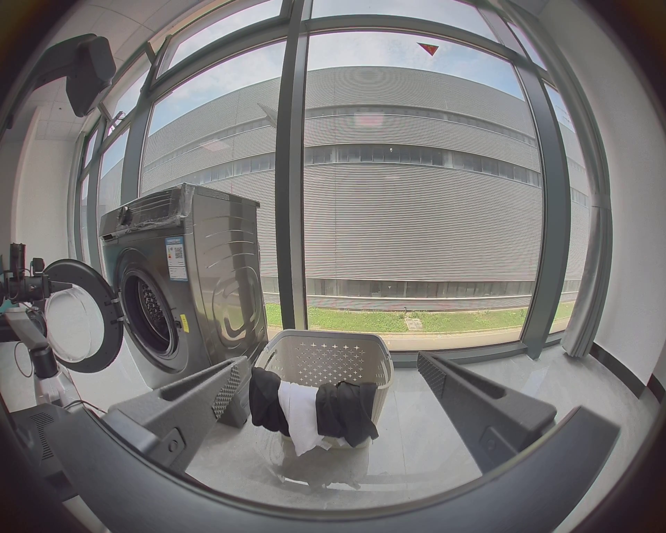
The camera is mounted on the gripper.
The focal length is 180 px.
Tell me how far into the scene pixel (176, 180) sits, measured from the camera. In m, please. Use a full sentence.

From the lens, pixel (176, 180) is about 0.909 metres away.

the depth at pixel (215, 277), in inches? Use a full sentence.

From the lens, pixel (215, 277) is about 18.3 inches away.

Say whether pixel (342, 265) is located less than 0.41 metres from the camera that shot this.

no

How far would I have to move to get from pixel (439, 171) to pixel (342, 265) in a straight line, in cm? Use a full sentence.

Pixel (439, 171) and pixel (342, 265) are 64.3 centimetres apart.

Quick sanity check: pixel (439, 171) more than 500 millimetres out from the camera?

yes

